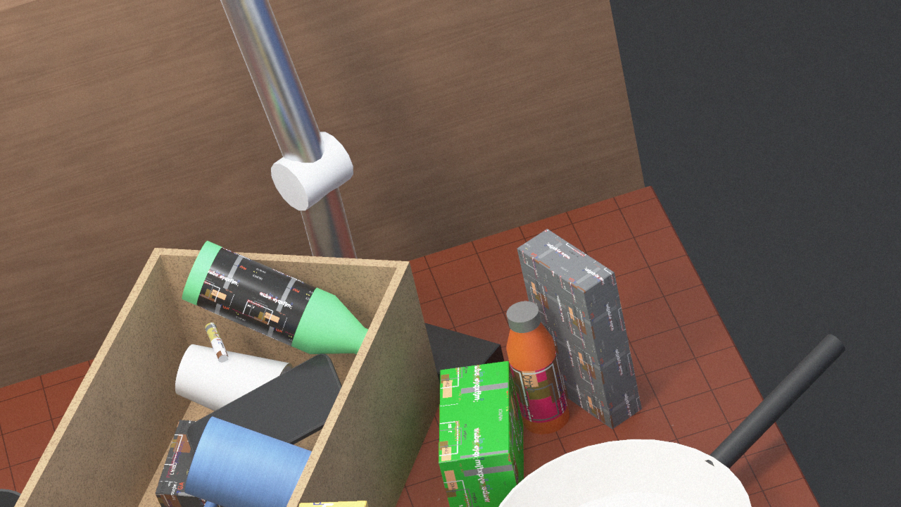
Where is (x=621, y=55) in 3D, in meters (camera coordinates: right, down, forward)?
(0.253, -0.292, 5.120)

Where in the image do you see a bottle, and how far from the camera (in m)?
[536,370], 3.222 m

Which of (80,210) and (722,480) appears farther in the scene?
(80,210)

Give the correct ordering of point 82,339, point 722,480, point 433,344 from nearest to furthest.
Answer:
point 722,480, point 433,344, point 82,339

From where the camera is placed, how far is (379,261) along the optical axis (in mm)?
3241

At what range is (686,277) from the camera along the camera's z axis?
3.410 metres

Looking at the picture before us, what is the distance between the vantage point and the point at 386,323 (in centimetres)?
318.3

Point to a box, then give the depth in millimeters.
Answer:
(583,326), 3192 millimeters

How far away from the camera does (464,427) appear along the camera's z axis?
3.176 meters

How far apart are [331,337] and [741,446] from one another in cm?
39.3

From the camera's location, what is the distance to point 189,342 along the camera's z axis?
3379mm

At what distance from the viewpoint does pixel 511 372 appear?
3246 millimetres

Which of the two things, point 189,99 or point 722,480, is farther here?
point 189,99

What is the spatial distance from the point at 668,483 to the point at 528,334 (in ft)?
0.621

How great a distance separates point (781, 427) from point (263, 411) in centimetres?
135.4

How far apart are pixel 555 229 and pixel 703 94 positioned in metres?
1.539

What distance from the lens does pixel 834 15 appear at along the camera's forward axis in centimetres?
509.8

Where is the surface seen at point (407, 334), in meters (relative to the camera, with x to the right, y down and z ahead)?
(-0.040, 0.075, 3.236)

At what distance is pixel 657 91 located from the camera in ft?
16.516
